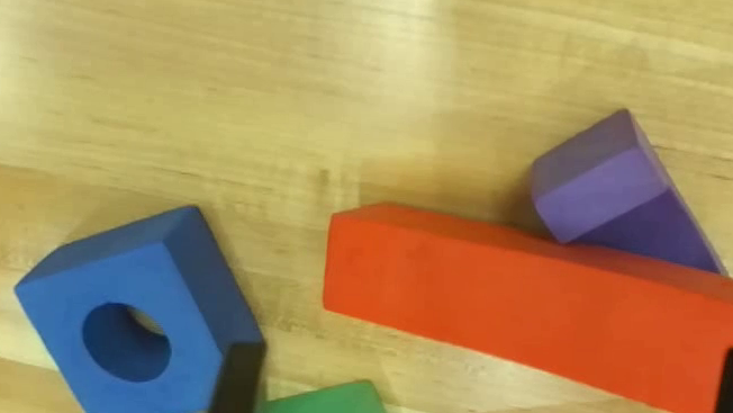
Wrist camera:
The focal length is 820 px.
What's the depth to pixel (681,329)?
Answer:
24.4 cm
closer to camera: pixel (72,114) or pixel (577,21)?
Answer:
pixel (577,21)
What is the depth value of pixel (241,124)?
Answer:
32.0 cm
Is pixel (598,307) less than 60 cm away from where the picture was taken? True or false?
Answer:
true
